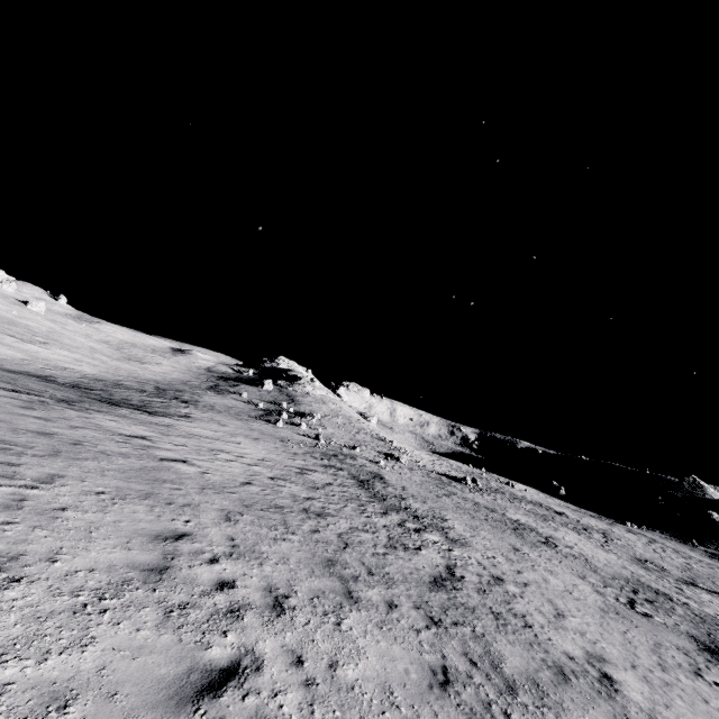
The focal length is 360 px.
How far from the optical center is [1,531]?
17.8 feet

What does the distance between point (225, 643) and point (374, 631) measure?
3198 millimetres

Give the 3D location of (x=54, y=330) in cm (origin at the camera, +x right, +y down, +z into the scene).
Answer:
(-5700, -535, 6719)

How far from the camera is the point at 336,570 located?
937cm

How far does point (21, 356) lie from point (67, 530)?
45298mm

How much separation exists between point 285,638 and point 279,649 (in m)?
0.35

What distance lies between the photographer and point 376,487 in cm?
2773

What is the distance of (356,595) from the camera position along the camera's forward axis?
8258 mm

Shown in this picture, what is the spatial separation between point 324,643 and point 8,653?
13.5 feet

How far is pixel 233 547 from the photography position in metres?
8.23

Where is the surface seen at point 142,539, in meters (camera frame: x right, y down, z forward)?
(-4.20, 3.49, 6.95)

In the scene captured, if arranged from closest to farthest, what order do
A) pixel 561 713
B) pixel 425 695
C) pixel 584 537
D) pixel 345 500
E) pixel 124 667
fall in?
pixel 124 667 < pixel 425 695 < pixel 561 713 < pixel 345 500 < pixel 584 537

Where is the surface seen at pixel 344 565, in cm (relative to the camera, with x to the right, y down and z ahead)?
(-42, 569, 992)

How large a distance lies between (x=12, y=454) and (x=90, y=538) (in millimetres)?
4424

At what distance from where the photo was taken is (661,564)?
39.7 m

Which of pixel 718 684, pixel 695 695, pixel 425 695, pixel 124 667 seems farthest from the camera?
pixel 718 684

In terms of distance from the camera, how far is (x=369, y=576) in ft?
32.2

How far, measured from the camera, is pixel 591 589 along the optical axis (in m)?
18.2

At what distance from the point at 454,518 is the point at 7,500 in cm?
2446

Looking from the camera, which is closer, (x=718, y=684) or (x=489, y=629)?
(x=489, y=629)

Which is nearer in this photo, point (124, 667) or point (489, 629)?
point (124, 667)

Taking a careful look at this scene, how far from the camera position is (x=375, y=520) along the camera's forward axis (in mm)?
16828

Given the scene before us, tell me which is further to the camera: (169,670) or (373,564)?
(373,564)
